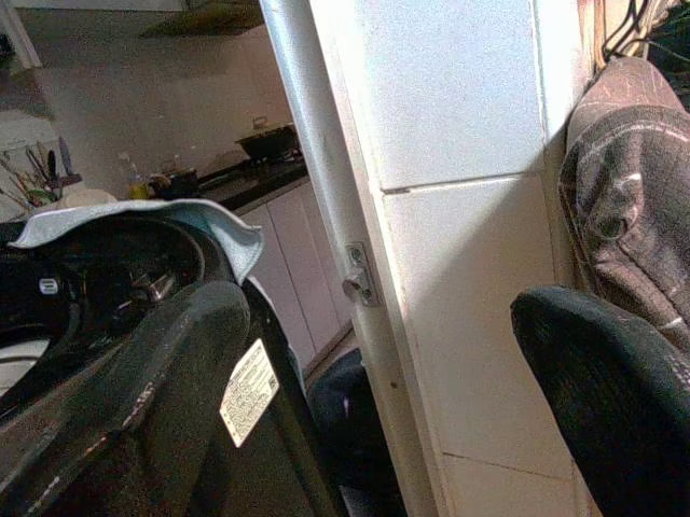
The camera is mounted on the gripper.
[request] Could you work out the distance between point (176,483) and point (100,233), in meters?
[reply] About 0.325 meters, straight-line.
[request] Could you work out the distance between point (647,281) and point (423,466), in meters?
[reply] About 0.358 meters, straight-line.
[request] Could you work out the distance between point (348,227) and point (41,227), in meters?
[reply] About 0.242 meters, straight-line.
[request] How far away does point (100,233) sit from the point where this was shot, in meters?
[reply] Somewhere near 0.343 meters.
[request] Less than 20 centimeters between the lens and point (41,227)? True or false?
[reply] false
